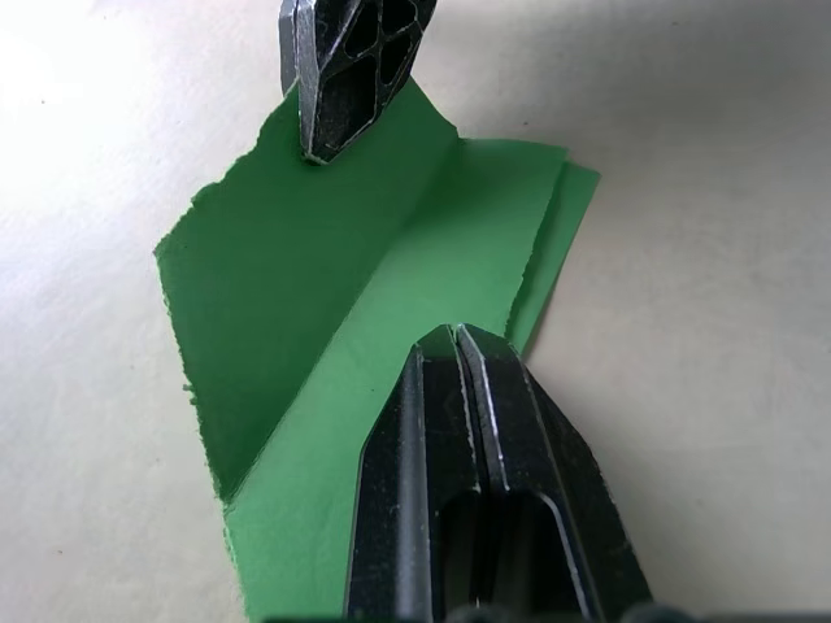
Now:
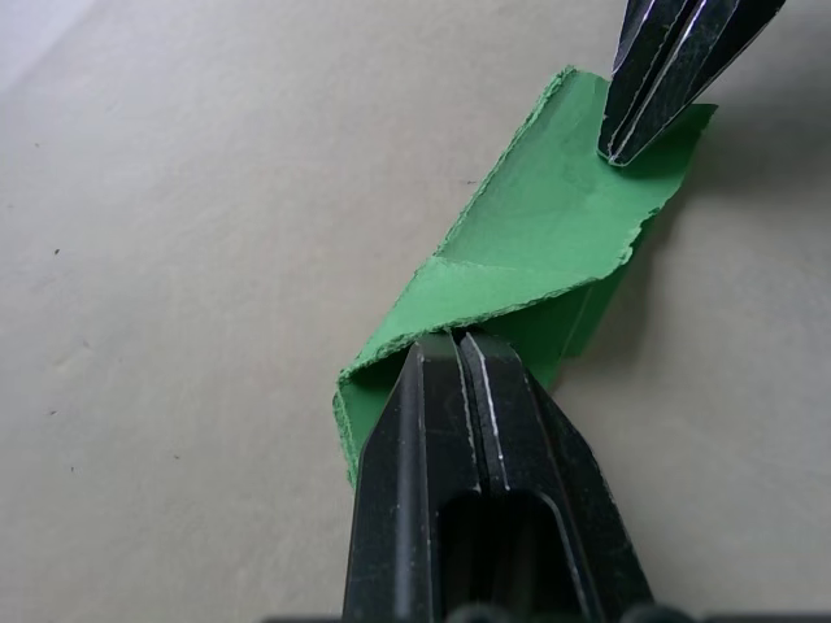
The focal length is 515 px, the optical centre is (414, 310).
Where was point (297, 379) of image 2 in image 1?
[174, 452]
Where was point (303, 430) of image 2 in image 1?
[179, 501]
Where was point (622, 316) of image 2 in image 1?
hidden
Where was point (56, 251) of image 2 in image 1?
out of view
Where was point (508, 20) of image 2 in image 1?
hidden
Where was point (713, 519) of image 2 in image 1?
hidden
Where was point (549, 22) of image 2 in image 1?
hidden
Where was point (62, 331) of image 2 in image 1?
out of view
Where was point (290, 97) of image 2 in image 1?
[164, 184]
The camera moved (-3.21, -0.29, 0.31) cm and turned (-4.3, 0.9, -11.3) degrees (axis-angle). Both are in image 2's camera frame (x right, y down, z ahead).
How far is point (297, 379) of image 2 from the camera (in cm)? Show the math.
Match in image 1: (174, 452)
Lens distortion: small
Corrected for the turn = (174, 452) rotated by (4.3, -0.9, 11.3) degrees = (148, 363)
Shift in x = 148 − 297 = -149 px
Pixels from centre = 148 − 414 = -266 px
Depth = (focal length × move right − pixels from centre × move ahead) ÷ shift = (515 × (-3.21) − (-266) × 0.31) ÷ (-149) = (-1653.15 − (-82.46)) ÷ (-149) = -1570.69 ÷ (-149) = 10.5 cm
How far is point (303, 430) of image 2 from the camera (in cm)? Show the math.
Match in image 1: (179, 501)
Lens distortion: small
Corrected for the turn = (179, 501) rotated by (4.3, -0.9, 11.3) degrees = (146, 410)
Shift in x = 146 − 303 = -157 px
Pixels from centre = 146 − 414 = -268 px
Depth = (focal length × move right − pixels from centre × move ahead) ÷ shift = (515 × (-3.21) − (-268) × 0.31) ÷ (-157) = (-1653.15 − (-83.08)) ÷ (-157) = -1570.07 ÷ (-157) = 10.0 cm
